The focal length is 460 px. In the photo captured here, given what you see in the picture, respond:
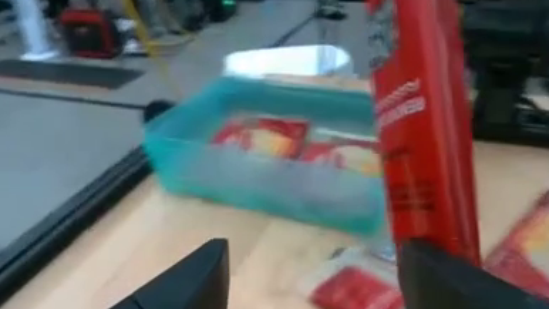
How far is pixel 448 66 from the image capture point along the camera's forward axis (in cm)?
11.0

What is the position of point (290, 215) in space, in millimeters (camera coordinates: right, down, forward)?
(15, 56, 415)

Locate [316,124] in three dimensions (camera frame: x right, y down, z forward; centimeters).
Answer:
(5.1, -3.5, 56.3)

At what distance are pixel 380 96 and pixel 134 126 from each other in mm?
2689

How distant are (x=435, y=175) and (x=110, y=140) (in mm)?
2598

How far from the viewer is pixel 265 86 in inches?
22.75

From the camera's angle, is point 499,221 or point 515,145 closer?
point 499,221

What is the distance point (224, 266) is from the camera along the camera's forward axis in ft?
0.312

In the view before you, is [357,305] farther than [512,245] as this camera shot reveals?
No

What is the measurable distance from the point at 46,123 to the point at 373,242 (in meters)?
2.797

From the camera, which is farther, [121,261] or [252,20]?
[252,20]

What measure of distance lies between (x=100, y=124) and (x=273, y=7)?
3.085 metres

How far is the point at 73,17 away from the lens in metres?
3.846

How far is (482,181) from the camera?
1.565 feet

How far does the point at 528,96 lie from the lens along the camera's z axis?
619 millimetres

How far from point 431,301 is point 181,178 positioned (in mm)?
388

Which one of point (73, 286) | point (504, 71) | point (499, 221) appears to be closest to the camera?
point (73, 286)

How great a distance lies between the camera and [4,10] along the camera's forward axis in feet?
15.746

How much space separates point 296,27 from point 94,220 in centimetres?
425.0

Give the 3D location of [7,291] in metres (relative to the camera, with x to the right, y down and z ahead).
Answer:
(-0.206, 0.105, 0.347)

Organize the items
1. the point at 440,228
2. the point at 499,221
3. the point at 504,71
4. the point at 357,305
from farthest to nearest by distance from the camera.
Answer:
the point at 504,71 → the point at 499,221 → the point at 357,305 → the point at 440,228

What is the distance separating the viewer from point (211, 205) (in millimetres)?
454

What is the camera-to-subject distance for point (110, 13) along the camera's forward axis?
3847mm
